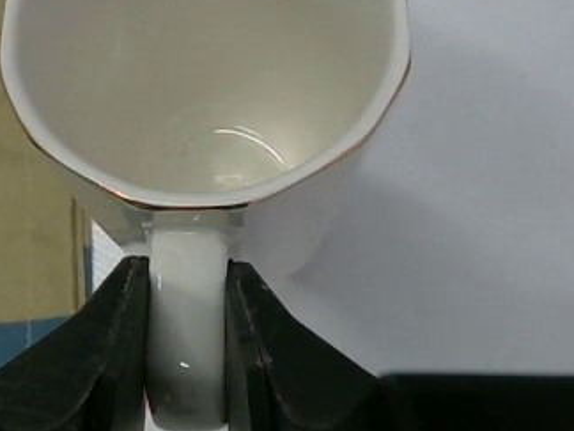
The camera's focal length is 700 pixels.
Does the surface at [302, 71] appear closer to the camera than the surface at [54, 266] in this picture?
yes
What's the depth to the empty mug at [206, 36] in centimeters? Number only.
17.9
What's the range from the camera to the surface at [289, 34] in centimeters? Number only.
17.5
What's the z-distance of the surface at [380, 169] from the camera in centimeters? Number only.
30.0
The surface at [567, 360] is how far from the camera in centimeters? Number only.
28.8
